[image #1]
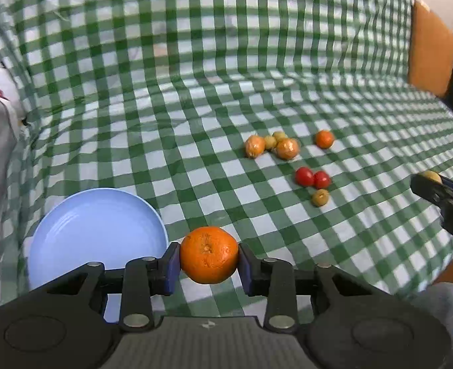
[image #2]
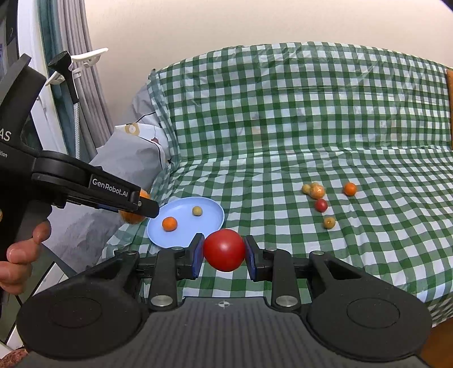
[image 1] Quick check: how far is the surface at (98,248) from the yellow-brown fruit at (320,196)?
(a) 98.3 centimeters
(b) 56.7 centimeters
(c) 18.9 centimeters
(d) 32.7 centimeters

d

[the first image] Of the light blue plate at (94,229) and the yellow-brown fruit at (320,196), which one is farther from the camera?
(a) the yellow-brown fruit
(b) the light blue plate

a

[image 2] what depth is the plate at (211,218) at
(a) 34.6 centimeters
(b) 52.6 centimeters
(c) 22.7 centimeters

b

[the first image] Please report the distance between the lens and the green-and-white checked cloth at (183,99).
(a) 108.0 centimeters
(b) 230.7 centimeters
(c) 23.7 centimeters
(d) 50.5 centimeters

d

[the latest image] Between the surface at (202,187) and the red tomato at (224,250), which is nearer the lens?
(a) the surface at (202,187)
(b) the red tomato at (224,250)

b

